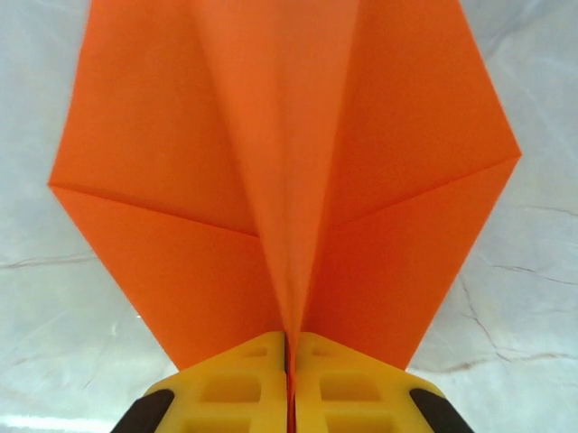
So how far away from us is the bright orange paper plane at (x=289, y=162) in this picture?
about 86 millimetres
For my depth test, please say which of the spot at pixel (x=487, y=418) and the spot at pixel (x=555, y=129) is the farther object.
the spot at pixel (x=487, y=418)
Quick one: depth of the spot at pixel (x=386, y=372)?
about 67 millimetres
